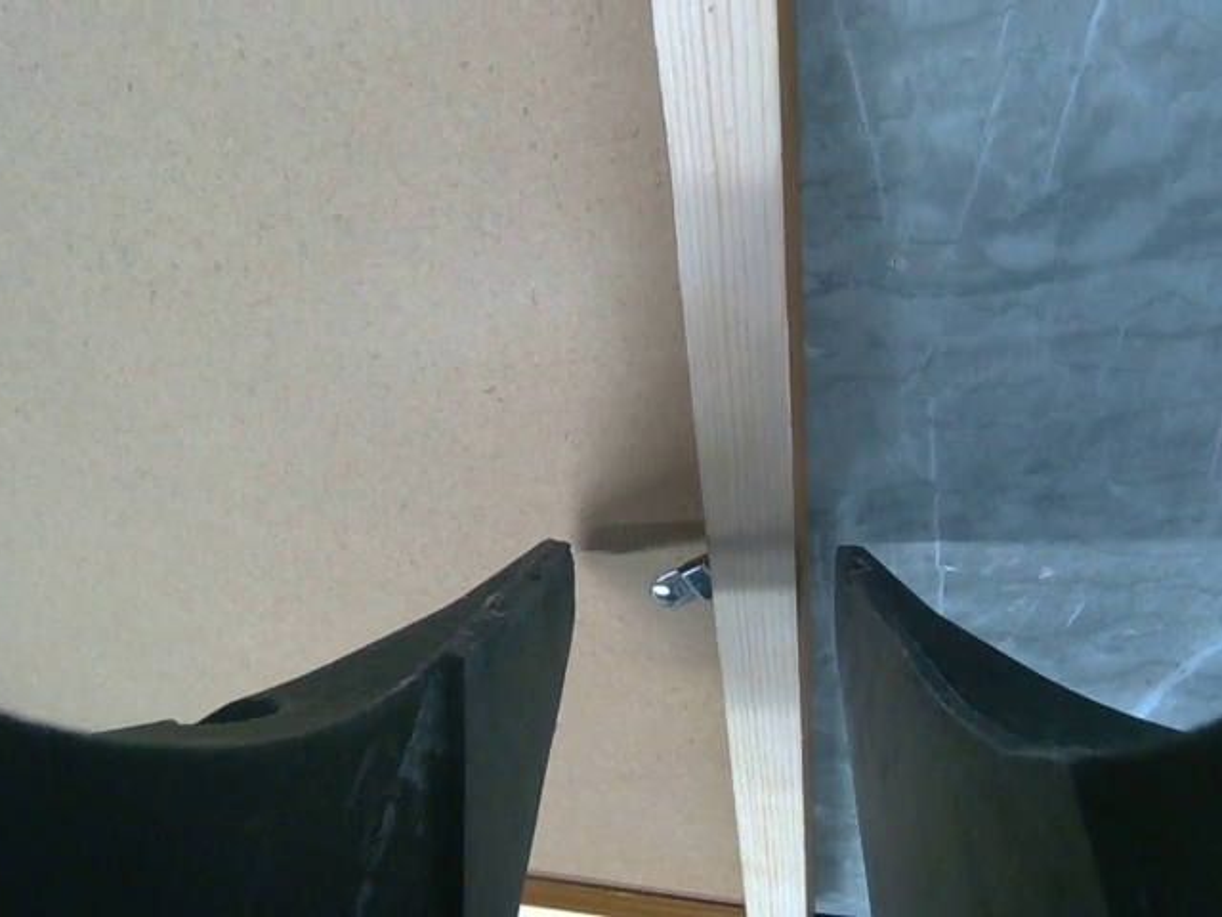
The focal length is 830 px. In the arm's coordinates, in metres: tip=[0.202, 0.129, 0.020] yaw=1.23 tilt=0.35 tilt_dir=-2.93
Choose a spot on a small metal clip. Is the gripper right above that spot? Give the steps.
Small metal clip: pixel (680, 583)
Where the gripper would land: (706, 543)
Gap right in the picture ≈ -0.004 m
Gap up in the picture ≈ -0.009 m
Picture right, in the arm's axes = (cos(yaw), sin(yaw)) = (cos(1.23), sin(1.23)) = (0.334, 0.942)
Picture up, in the arm's axes = (-sin(yaw), cos(yaw)) = (-0.942, 0.334)
Move = gap right * picture right + gap up * picture up = -0.004 * (0.334, 0.942) + (-0.009) * (-0.942, 0.334) = (0.007, -0.007) m
Goal = tip + move = (0.202, 0.129) + (0.007, -0.007) = (0.209, 0.122) m
Length of the move = sqrt(0.007^2 + (-0.007)^2) = 0.010 m
Lined up (within 0.02 m)? 0.010 < 0.02, so yes
